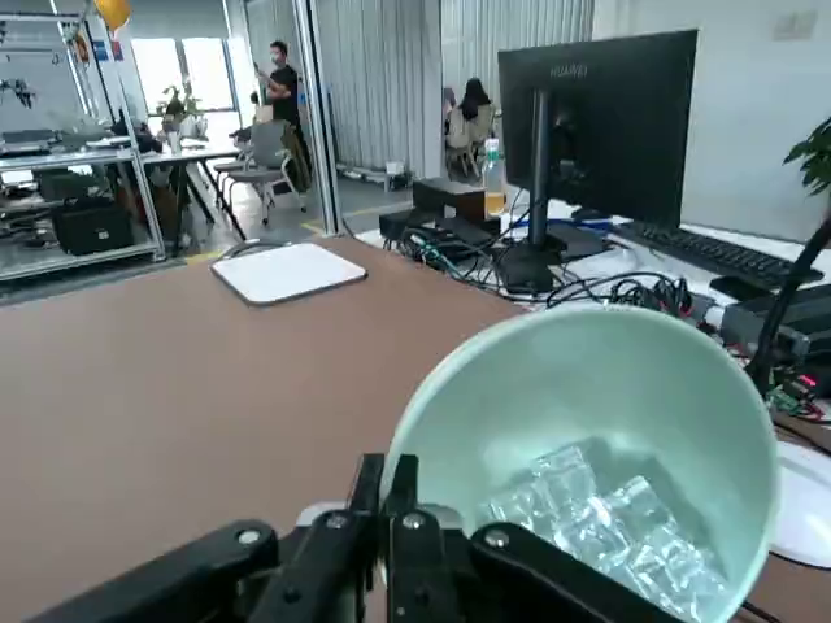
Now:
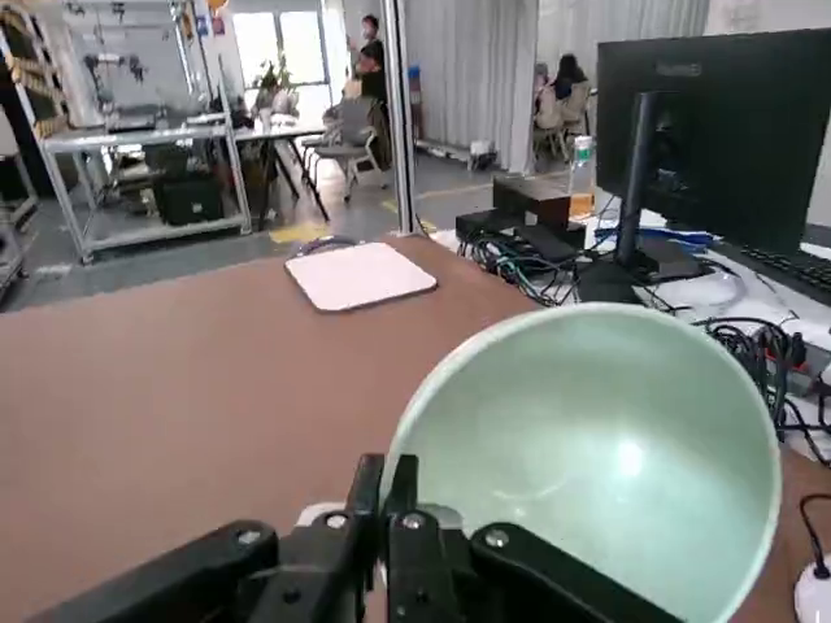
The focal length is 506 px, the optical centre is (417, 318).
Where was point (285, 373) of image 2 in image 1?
[224, 358]
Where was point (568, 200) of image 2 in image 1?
[482, 194]
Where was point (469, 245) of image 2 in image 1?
[394, 241]
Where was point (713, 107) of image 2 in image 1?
[599, 101]
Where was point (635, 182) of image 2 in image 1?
[540, 171]
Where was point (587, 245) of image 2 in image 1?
[503, 232]
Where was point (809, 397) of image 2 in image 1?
hidden
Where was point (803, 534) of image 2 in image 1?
hidden
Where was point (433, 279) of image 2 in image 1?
[362, 270]
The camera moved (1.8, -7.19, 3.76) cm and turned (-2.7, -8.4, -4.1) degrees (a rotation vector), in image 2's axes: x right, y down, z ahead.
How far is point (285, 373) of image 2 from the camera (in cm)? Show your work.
Same point in image 1: (224, 358)
Lens distortion: small
Without the rotation = (224, 358) rotated by (2.7, 8.4, 4.1) degrees = (304, 322)
Shift in y = 322 − 373 = -51 px
Pixels from centre = 322 − 318 = 4 px
Depth = (focal length × move down − pixels from centre × move ahead) ÷ shift = (506 × (-7.19) − 4 × 3.76) ÷ (-51) = (-3638.14 − 15.04) ÷ (-51) = -3653.18 ÷ (-51) = 71.6 cm
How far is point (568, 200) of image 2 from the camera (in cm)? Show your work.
Same point in image 1: (482, 194)
Lens distortion: small
Without the rotation = (482, 194) rotated by (2.7, 8.4, 4.1) degrees = (571, 172)
Shift in y = 172 − 200 = -28 px
Pixels from centre = 172 − 318 = -146 px
Depth = (focal length × move down − pixels from centre × move ahead) ÷ shift = (506 × (-7.19) − (-146) × 3.76) ÷ (-28) = (-3638.14 − (-548.96)) ÷ (-28) = -3089.18 ÷ (-28) = 110.3 cm
